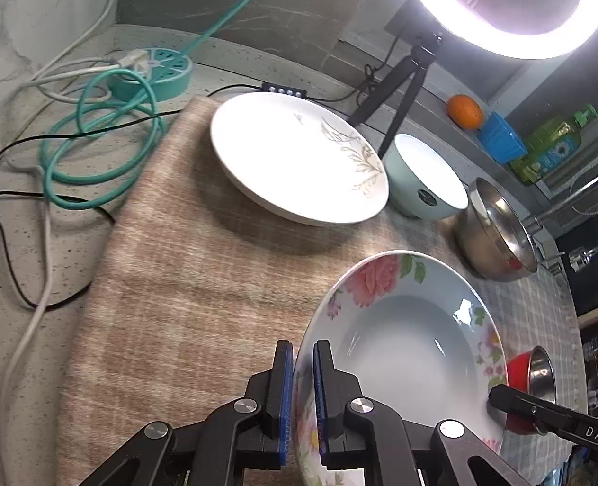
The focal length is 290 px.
Relative to the camera, the surface at (x=191, y=451) sits at a depth of sixty millimetres.
In camera coordinates, the surface at (x=100, y=190) has a depth of two hundred twenty-four millimetres.
The camera depth at the surface at (x=102, y=406) is one hundred thirty-three millimetres.
Along the camera's viewing axis, the surface at (x=265, y=248) is two hundred thirty-one millimetres out.
Straight-line distance, the surface at (x=102, y=406) to the surface at (x=100, y=190): one hundred eighty-eight millimetres.
The surface at (x=280, y=429) lies at roughly sixty-nine millimetres from the camera.
